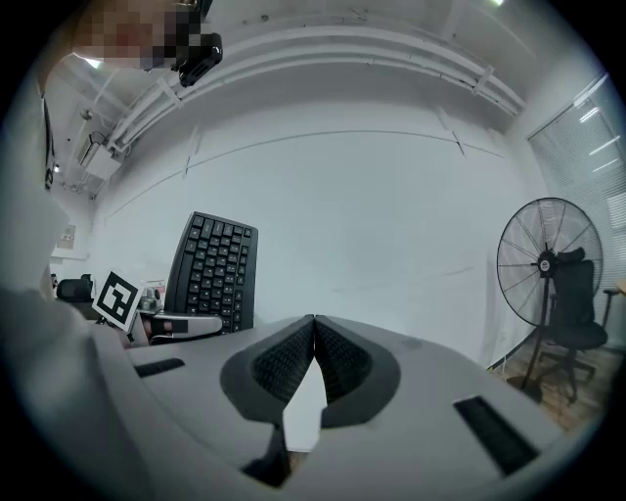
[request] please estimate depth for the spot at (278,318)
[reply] Around 31.4 inches
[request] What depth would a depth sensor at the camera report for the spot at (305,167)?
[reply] Around 34.9 inches
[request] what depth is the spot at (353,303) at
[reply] Around 30.7 inches
